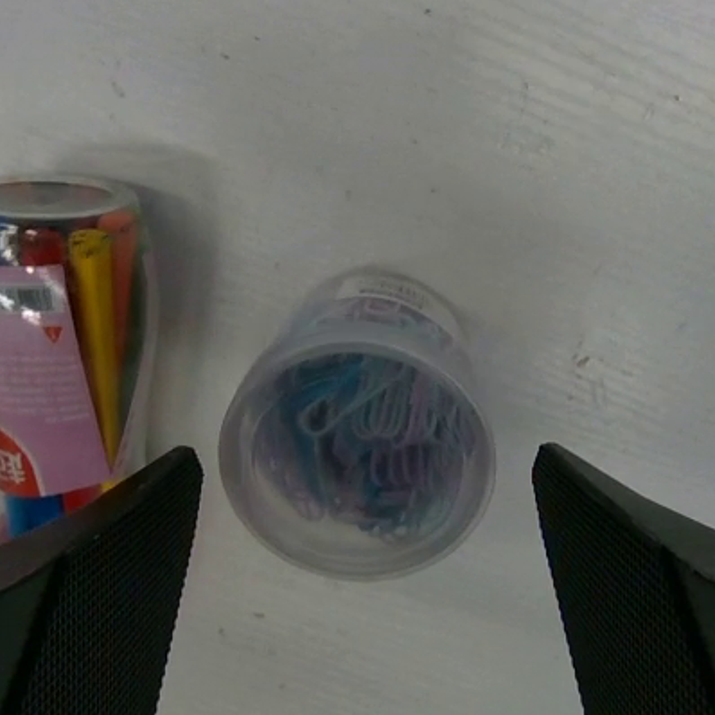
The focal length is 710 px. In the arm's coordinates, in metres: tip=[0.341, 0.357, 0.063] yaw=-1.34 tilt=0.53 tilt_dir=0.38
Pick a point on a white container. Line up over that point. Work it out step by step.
White container: pixel (356, 448)
Going straight down, the gripper lands at: (368, 434)
Gap right in the image ≈ -0.003 m
Gap up in the image ≈ -0.003 m
Image right, in the arm's axes = (cos(yaw), sin(yaw)) = (cos(-1.34), sin(-1.34)) = (0.229, -0.973)
Image up, in the arm's axes = (-sin(yaw), cos(yaw)) = (0.973, 0.229)
Move = gap right × image right + gap up × image up = -0.003 × (0.229, -0.973) + (-0.003) × (0.973, 0.229) = (-0.004, 0.002) m
New position = tip + move = (0.341, 0.357) + (-0.004, 0.002) = (0.337, 0.359) m
Distance to move = √((-0.004)² + 0.002²) = 0.004 m
Lined up to begin with (within 0.02 m)? 0.004 < 0.02, so yes
